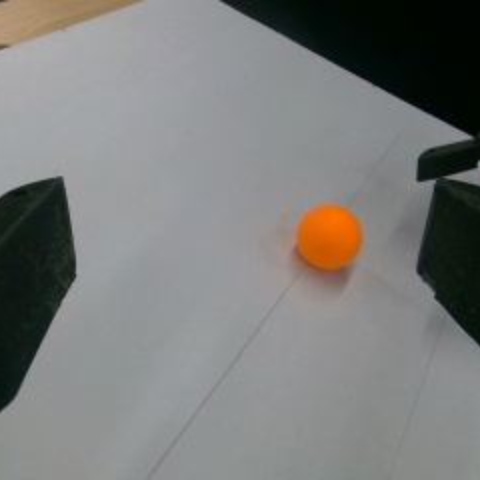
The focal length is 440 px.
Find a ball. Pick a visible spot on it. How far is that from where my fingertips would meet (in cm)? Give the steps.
Where the fingertips would meet: pixel (238, 221), depth ≈ 10.8 cm
Ball: pixel (331, 237), depth ≈ 25.5 cm
Ahead = object depth − fingertip depth = 25.5 − 10.8 = 14.7 cm
Right of the fingertips ≈ 6.1 cm
Down from the fingertips ≈ 0.3 cm
Total distance = √(ahead² + right² + down²) = √(14.7² + 6.1² + 0.3²) = 15.9 cm
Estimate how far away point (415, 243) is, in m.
0.320
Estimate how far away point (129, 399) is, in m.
0.203
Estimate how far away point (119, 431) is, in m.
0.193
